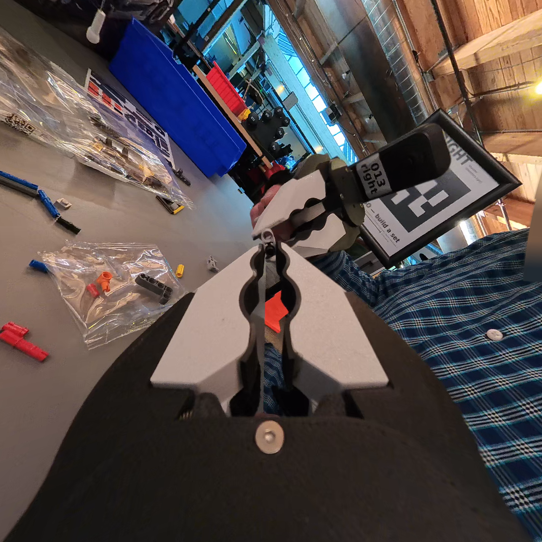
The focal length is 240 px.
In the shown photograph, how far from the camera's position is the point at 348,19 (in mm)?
3237

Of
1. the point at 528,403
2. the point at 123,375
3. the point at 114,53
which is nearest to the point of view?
the point at 123,375

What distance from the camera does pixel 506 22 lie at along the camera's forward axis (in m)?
2.481

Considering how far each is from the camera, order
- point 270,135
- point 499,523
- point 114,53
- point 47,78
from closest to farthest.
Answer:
point 499,523
point 47,78
point 114,53
point 270,135

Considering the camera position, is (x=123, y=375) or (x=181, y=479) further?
(x=123, y=375)

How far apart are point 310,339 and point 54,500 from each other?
65mm

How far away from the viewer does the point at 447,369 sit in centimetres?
20.6

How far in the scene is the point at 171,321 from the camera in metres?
0.082

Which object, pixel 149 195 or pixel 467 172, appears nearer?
pixel 149 195

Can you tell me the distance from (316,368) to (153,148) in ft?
1.520

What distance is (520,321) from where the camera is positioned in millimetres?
214

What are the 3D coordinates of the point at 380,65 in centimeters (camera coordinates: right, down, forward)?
(158.6, -295.6, 345.0)

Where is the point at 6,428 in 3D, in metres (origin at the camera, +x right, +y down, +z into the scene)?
(-0.122, 0.073, 0.110)

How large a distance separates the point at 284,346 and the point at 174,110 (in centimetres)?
58.9

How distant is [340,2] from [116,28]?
4.275m

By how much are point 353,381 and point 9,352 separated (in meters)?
0.172

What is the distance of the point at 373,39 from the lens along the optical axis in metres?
3.317

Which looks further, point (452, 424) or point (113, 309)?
point (113, 309)

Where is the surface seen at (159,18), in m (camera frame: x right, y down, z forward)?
(-0.229, -0.518, 0.492)

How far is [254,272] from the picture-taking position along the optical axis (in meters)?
0.108

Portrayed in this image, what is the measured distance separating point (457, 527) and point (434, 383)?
0.030 meters

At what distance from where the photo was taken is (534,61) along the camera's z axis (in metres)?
2.459

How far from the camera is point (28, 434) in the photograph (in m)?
0.114
